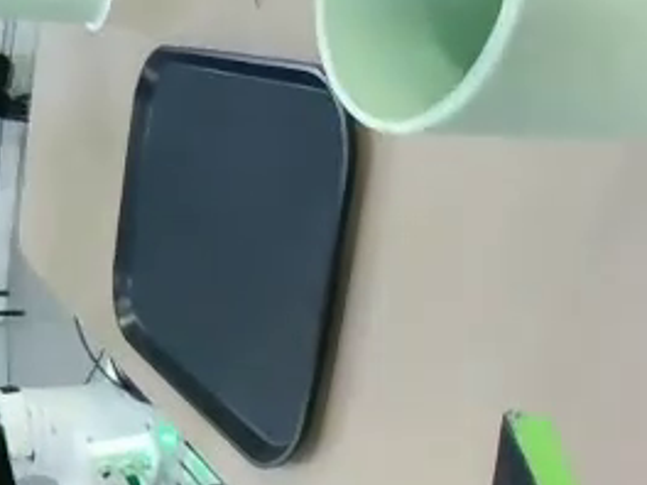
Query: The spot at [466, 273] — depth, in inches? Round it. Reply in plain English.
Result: The camera sees the spot at [466, 273] at a depth of 17 in.
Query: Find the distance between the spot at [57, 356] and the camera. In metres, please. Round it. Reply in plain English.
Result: In this image, the depth of the spot at [57, 356] is roughly 3.77 m.
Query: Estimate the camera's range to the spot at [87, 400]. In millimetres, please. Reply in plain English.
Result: The spot at [87, 400] has a depth from the camera of 1059 mm.
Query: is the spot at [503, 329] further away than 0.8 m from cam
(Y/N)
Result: N
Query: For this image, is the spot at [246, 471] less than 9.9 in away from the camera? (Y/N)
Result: N
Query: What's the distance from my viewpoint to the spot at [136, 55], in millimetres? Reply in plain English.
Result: The distance between the lens and the spot at [136, 55] is 818 mm.
